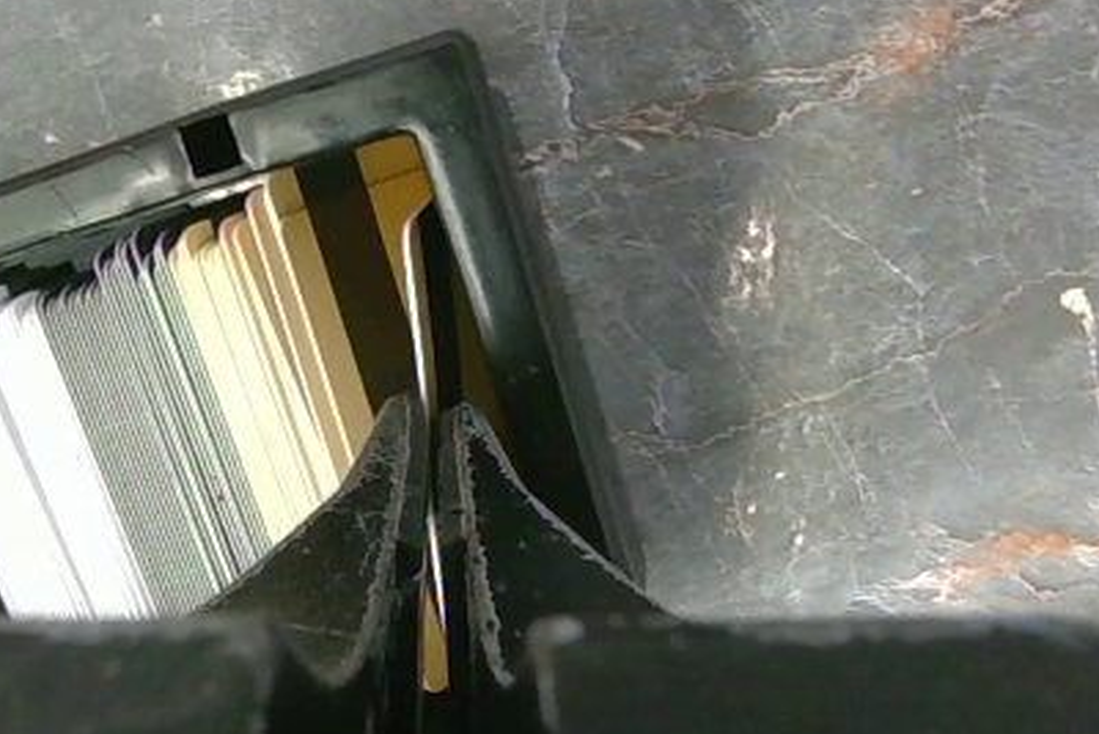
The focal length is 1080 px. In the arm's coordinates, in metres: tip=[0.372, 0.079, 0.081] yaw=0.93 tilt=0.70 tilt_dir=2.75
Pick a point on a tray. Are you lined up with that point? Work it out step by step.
Tray: pixel (515, 281)
Going straight down, the gripper lands at: (501, 313)
Gap right in the image ≈ 0.012 m
Gap up in the image ≈ 0.021 m
Image right, in the arm's axes = (cos(yaw), sin(yaw)) = (cos(0.93), sin(0.93)) = (0.598, 0.802)
Image up, in the arm's axes = (-sin(yaw), cos(yaw)) = (-0.802, 0.598)
Move = gap right × image right + gap up × image up = 0.012 × (0.598, 0.802) + 0.021 × (-0.802, 0.598) = (-0.010, 0.022) m
Target = tip + move = (0.372, 0.079) + (-0.010, 0.022) = (0.362, 0.101) m
Distance to move = √((-0.010)² + 0.022²) = 0.024 m
Lined up (within 0.02 m)? 0.024 ≥ 0.02, so no
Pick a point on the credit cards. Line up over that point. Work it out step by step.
Credit cards: pixel (94, 419)
Going straight down, the gripper lands at: (501, 313)
Gap right in the image ≈ -0.065 m
Gap up in the image ≈ -0.011 m
Image right, in the arm's axes = (cos(yaw), sin(yaw)) = (cos(0.93), sin(0.93)) = (0.598, 0.802)
Image up, in the arm's axes = (-sin(yaw), cos(yaw)) = (-0.802, 0.598)
Move = gap right × image right + gap up × image up = -0.065 × (0.598, 0.802) + (-0.011) × (-0.802, 0.598) = (-0.030, -0.059) m
Target = tip + move = (0.372, 0.079) + (-0.030, -0.059) = (0.342, 0.020) m
Distance to move = √((-0.030)² + (-0.059)²) = 0.066 m
Lined up before moving (within 0.02 m)? 0.066 ≥ 0.02, so no
